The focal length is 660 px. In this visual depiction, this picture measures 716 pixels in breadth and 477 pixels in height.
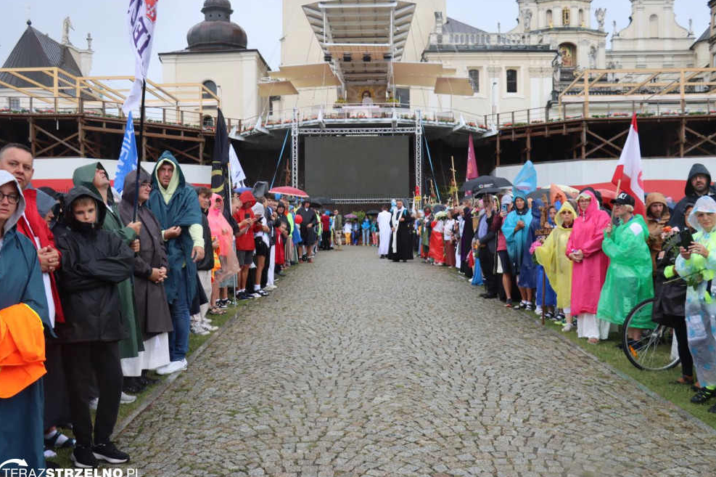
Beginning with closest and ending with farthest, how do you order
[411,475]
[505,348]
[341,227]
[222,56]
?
[411,475] → [505,348] → [341,227] → [222,56]

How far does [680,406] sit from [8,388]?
486 centimetres

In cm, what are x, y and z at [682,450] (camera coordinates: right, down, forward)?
(214, 139, 435)

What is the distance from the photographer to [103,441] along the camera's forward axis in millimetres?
4216

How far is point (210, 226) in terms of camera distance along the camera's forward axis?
9.39m

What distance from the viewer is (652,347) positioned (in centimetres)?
695

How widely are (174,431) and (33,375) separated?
1.71 m

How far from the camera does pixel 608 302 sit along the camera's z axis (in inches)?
300

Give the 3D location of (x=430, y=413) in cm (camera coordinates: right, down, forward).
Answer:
(56, 135, 511)

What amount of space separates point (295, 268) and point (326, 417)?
44.4 feet

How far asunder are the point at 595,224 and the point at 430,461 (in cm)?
502

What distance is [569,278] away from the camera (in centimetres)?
881

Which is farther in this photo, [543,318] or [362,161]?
[362,161]

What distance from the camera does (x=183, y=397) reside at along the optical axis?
5.66m

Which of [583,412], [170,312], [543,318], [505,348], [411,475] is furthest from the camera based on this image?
[543,318]

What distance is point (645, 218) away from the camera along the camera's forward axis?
24.9 ft

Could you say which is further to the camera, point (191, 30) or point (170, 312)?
point (191, 30)

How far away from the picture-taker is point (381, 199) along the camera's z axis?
118ft

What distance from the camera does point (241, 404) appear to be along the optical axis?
5.43 metres

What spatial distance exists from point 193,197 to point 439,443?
11.6 feet

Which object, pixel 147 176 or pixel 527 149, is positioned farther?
pixel 527 149

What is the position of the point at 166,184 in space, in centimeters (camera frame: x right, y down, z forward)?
(-187, -53, 647)

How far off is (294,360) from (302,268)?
11.3 metres
